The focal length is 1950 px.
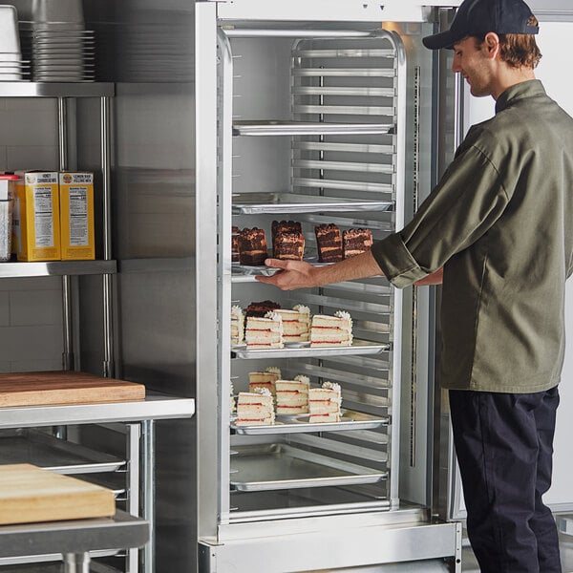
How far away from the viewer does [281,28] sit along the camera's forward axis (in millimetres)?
6979

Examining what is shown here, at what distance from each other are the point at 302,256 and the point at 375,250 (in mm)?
932

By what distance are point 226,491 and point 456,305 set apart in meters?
1.01

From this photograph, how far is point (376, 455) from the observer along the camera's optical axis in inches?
266

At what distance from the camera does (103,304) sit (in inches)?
279

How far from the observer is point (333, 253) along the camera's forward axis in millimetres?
6598

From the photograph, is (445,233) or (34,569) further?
(34,569)

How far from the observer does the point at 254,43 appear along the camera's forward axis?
7260 millimetres

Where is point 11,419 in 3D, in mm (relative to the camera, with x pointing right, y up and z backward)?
(-807, -392, -5721)

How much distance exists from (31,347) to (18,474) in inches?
149

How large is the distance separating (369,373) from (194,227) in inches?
56.8

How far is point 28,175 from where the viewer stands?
6.45m

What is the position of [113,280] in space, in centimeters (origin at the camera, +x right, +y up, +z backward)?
(-62, 2, -698)

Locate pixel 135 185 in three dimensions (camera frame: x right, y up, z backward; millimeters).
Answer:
(-515, 343, -6621)

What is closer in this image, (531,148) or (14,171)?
(531,148)

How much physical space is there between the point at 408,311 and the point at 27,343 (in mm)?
1633

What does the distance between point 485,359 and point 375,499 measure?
4.35 ft

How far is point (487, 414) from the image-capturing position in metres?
5.59

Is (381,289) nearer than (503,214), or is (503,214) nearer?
(503,214)

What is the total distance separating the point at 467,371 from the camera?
5624 millimetres

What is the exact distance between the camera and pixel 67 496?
3346 mm
